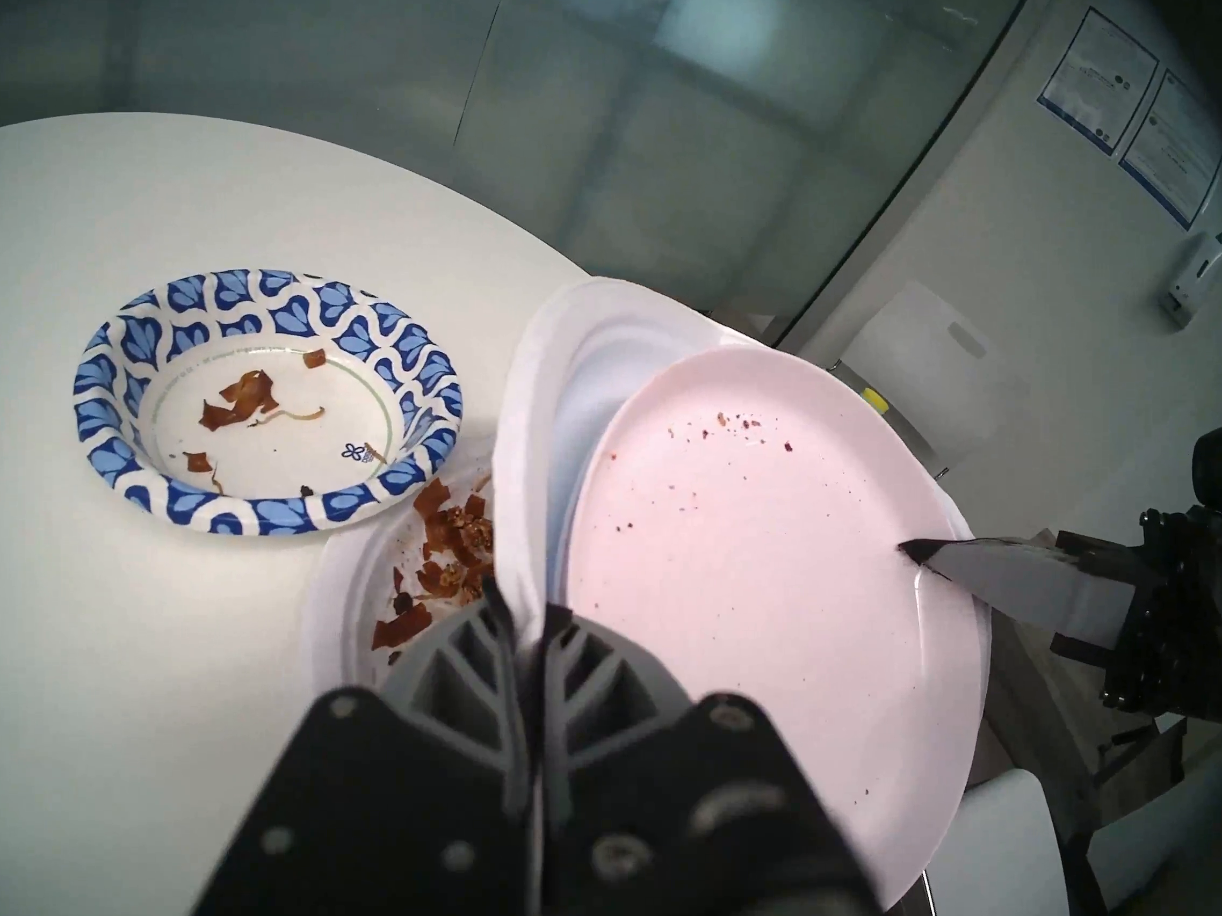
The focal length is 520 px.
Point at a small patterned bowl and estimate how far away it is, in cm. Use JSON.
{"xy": [353, 424], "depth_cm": 29.4}
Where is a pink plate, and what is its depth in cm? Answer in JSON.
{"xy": [735, 539], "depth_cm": 16.9}
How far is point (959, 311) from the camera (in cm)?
129.8
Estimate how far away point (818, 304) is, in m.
1.610
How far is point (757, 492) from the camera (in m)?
0.182
